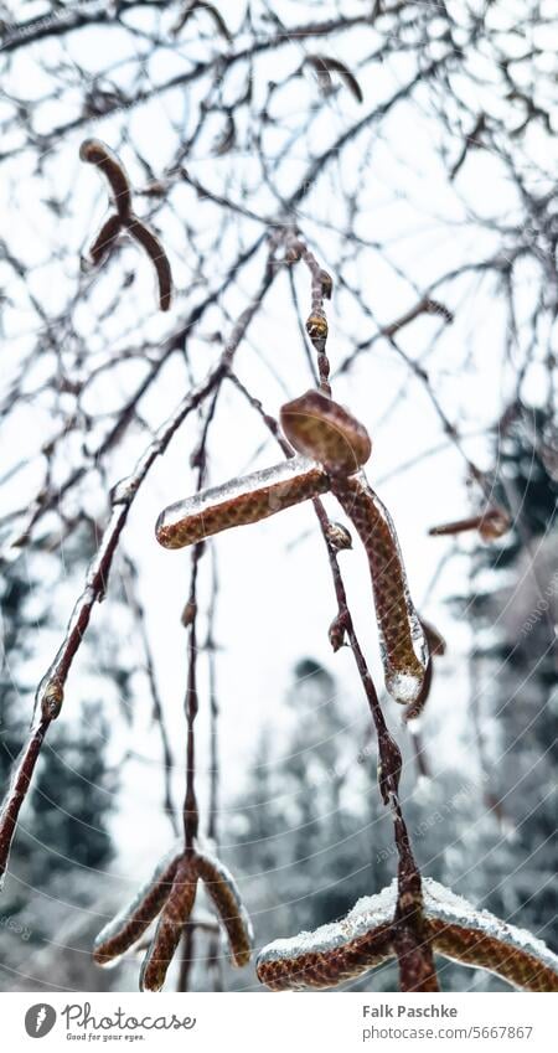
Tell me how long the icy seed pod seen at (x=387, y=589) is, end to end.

2.9 centimetres

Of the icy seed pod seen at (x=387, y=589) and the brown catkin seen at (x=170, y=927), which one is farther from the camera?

the brown catkin

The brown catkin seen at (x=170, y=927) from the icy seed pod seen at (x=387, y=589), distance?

7.4 centimetres

